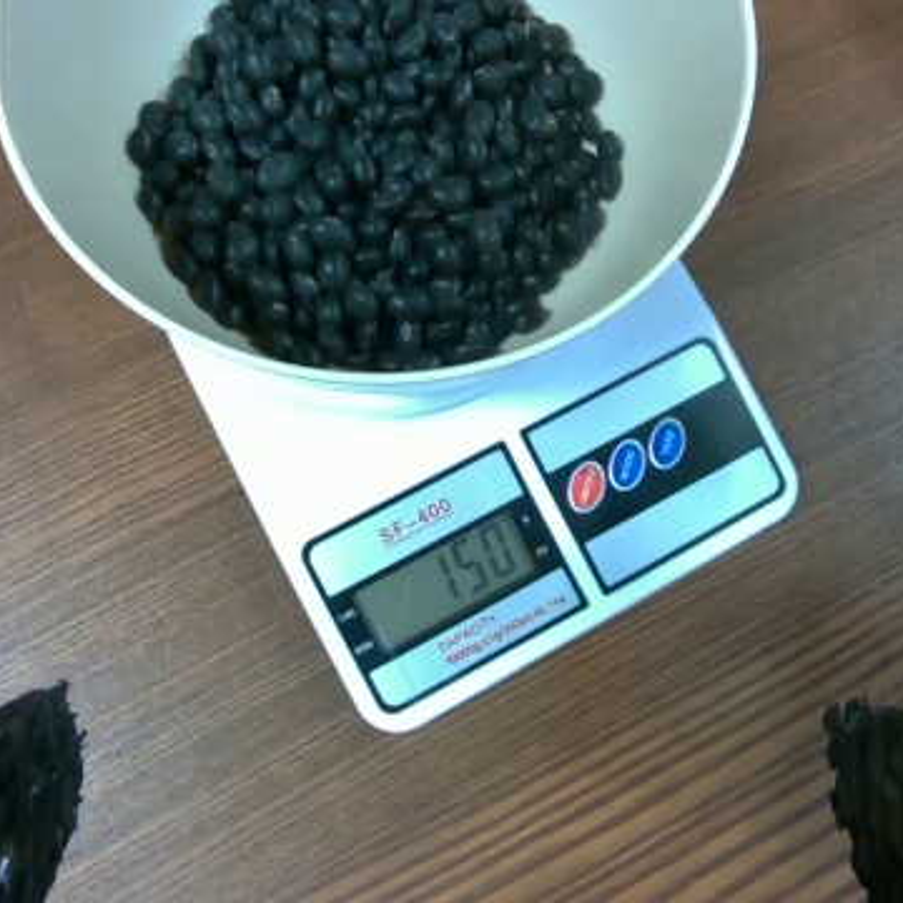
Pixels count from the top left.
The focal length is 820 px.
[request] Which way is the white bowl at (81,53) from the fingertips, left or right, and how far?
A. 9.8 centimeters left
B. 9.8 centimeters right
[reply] A. 9.8 centimeters left
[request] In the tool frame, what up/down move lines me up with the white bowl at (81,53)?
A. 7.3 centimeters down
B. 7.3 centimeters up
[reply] B. 7.3 centimeters up
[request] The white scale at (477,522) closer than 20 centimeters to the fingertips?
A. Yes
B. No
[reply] A. Yes
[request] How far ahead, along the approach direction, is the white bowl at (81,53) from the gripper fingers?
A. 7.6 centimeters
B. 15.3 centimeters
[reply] B. 15.3 centimeters
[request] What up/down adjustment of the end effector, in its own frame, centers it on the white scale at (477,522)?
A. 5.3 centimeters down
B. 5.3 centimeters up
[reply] A. 5.3 centimeters down
